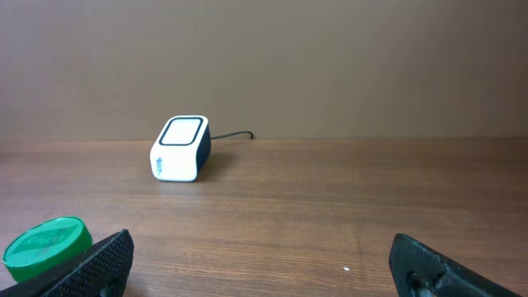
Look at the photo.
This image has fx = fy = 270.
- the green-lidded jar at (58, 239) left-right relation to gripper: Left
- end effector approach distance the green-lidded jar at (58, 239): 12 cm
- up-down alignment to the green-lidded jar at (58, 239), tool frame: 11 cm down
